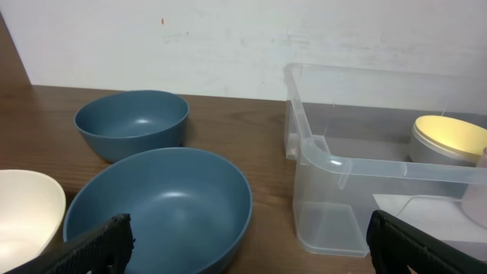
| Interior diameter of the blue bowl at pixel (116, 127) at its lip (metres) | 0.158 |
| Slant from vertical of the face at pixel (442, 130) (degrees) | 86 |
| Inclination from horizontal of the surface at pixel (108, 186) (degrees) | 73 |
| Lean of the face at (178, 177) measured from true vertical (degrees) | 19 |
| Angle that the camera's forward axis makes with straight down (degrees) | 58 |
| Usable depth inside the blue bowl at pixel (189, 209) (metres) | 0.066 |
